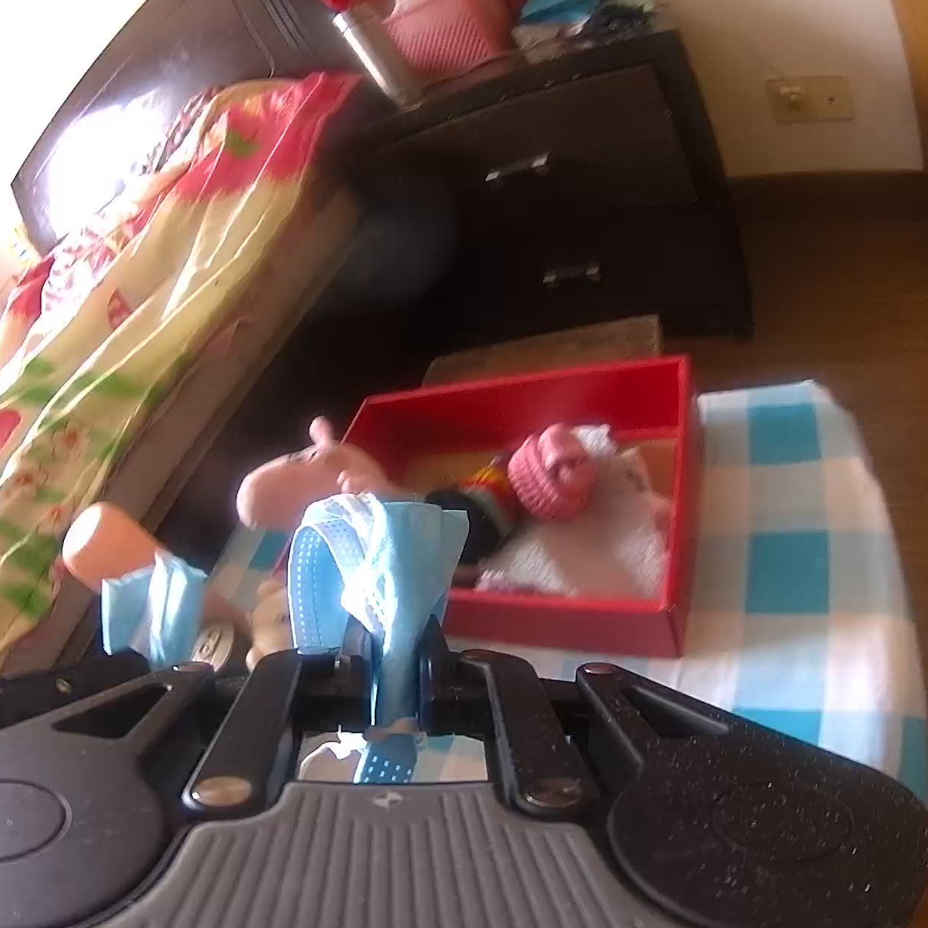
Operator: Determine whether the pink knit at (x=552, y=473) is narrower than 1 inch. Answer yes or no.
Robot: No
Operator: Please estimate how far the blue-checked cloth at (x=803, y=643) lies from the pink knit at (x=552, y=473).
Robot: The distance is about 7 inches.
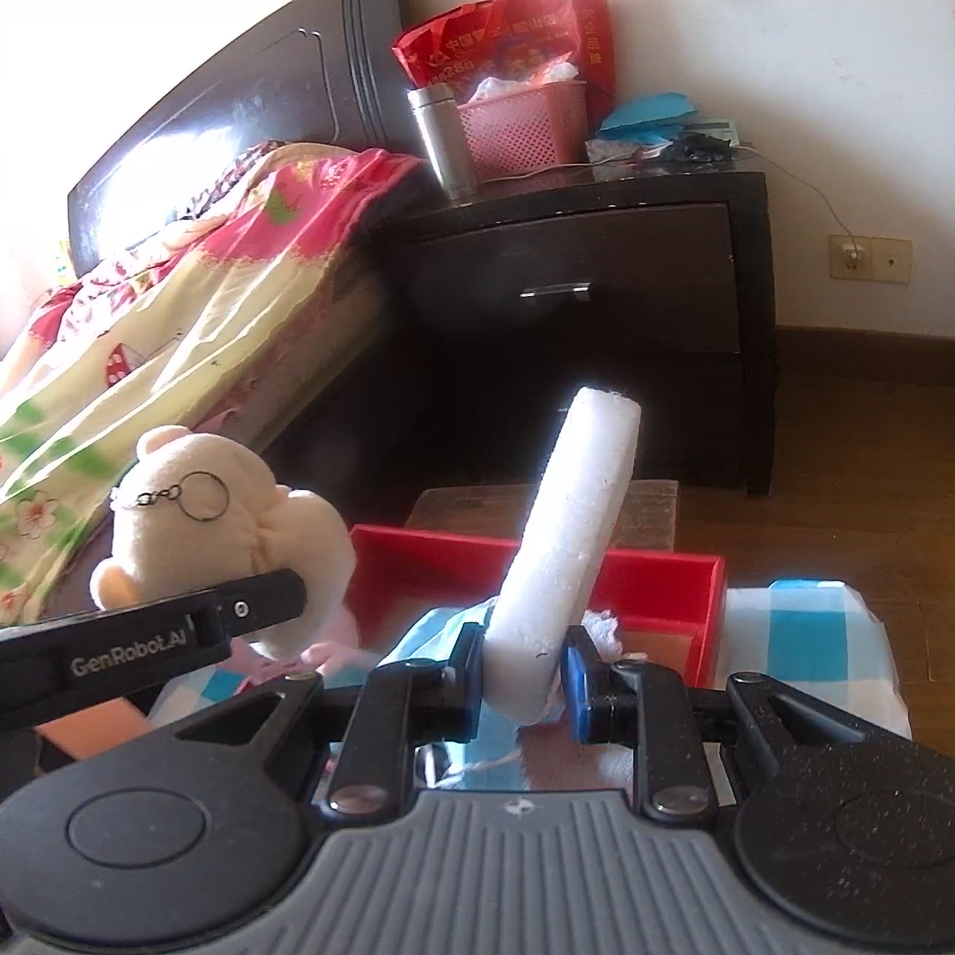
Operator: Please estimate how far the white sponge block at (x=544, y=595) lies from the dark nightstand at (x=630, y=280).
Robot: The distance is about 24 inches.
